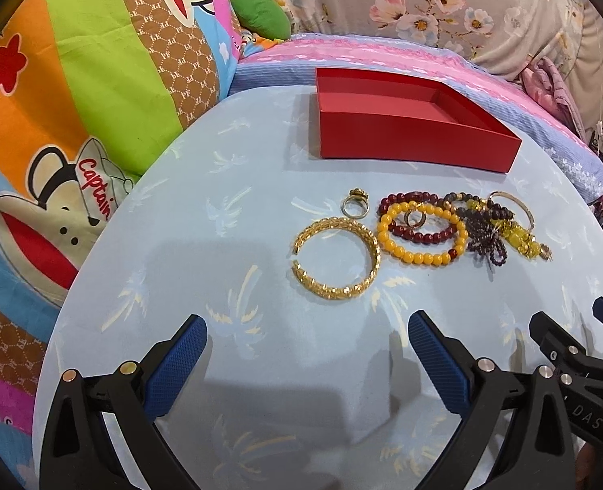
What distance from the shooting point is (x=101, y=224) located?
21.5 centimetres

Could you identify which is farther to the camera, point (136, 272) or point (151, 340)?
point (136, 272)

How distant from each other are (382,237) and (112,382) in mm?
166

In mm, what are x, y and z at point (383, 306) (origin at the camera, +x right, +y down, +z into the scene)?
(48, 36, 138)

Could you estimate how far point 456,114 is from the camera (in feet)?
1.044

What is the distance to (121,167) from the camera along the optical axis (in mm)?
246

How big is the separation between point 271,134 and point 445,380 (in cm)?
28.8

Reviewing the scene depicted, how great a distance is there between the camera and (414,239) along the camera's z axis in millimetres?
165

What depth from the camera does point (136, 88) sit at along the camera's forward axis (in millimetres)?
215

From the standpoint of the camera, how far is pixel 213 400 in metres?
0.106

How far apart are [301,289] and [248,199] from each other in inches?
3.67

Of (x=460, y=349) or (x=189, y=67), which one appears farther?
(x=189, y=67)

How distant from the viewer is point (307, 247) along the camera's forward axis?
0.168 meters

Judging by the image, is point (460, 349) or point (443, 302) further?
point (443, 302)

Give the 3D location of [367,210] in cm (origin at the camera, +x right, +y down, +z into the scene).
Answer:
(5.0, -2.7, 18.3)

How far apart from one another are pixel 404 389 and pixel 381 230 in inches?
4.10

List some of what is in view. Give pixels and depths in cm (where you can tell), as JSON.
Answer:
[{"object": "open red box", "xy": [410, 137], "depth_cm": 20.5}, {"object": "dark red bead bracelet", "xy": [422, 238]}, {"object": "gold ring", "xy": [355, 206]}, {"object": "round table", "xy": [224, 262], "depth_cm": 16.2}, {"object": "gold cuff bangle", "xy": [337, 258]}]

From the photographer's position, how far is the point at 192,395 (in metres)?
0.107
